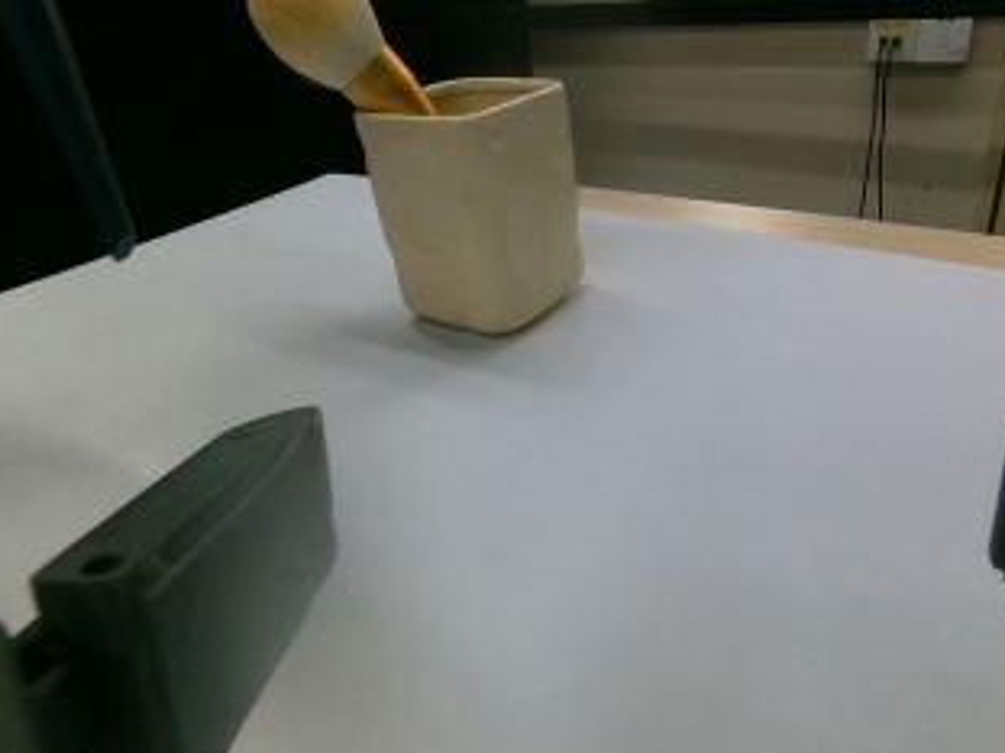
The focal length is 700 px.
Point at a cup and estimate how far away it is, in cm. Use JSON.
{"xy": [470, 166], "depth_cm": 30.1}
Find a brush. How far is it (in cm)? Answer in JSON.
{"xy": [324, 40], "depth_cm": 29.7}
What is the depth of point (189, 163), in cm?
85.4
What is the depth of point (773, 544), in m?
0.220
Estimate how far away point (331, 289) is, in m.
0.429
